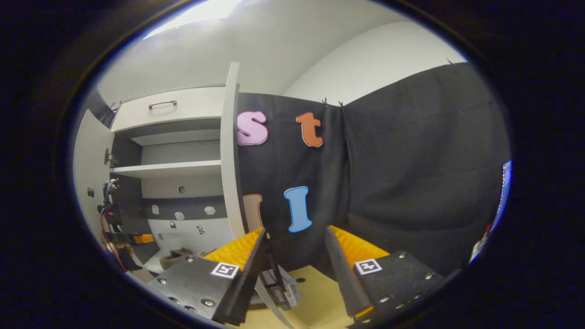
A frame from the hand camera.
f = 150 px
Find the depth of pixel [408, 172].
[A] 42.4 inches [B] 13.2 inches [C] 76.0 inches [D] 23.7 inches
D
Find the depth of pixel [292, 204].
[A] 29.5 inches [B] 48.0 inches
A
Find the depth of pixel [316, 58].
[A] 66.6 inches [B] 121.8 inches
A
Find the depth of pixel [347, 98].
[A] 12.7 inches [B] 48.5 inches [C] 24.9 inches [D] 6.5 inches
B
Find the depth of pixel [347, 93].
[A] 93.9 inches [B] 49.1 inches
B
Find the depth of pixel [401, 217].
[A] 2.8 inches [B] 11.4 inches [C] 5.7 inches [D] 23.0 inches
D
